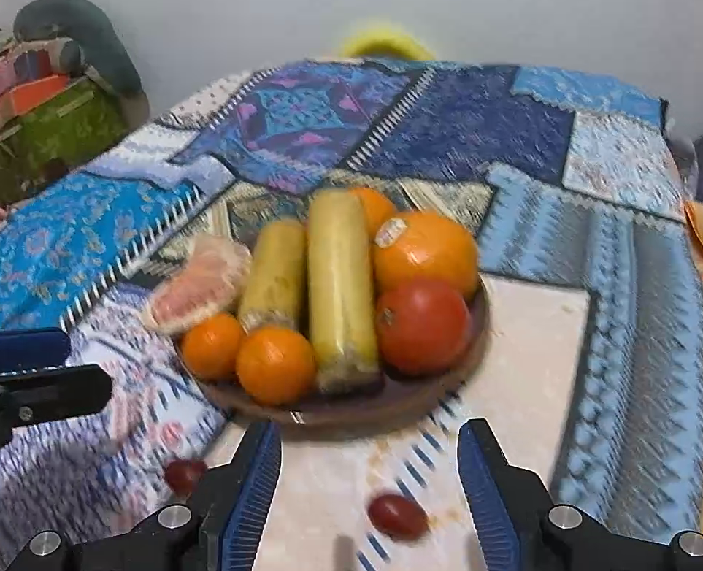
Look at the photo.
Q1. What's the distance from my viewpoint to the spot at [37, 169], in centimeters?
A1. approx. 120.1 cm

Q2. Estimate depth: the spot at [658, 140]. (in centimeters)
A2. approx. 39.2 cm

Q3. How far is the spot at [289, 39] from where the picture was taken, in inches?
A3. approx. 49.0 in

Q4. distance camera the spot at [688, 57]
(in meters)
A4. approx. 0.924 m

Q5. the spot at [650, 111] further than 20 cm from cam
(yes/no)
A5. yes

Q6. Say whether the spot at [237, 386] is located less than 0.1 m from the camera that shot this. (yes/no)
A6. no

